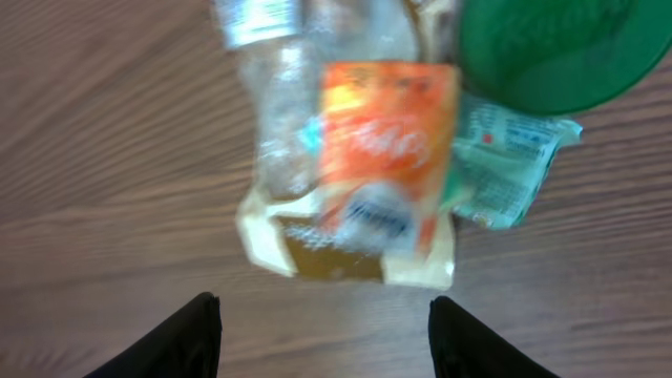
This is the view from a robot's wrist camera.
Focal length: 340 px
Q: In a mirrored, selfie-style preview of this shot, which way from the orange pouch is the green round lid: left or right?
A: left
Q: Would it be false to say the green round lid is to the left of the orange pouch from the camera's view?
A: yes
Q: If a background remover erased everything farther away than the nearer of the packet at (507,143) and the green round lid, would the packet at (507,143) survive?
A: no
Q: If objects in the photo were listed from top to bottom, which of the packet at (507,143) or the green round lid would come earlier?
A: the green round lid
Q: If the items were numbered upward starting from the bottom of the picture, which of the green round lid or the packet at (507,143) gets the larger number?
A: the green round lid
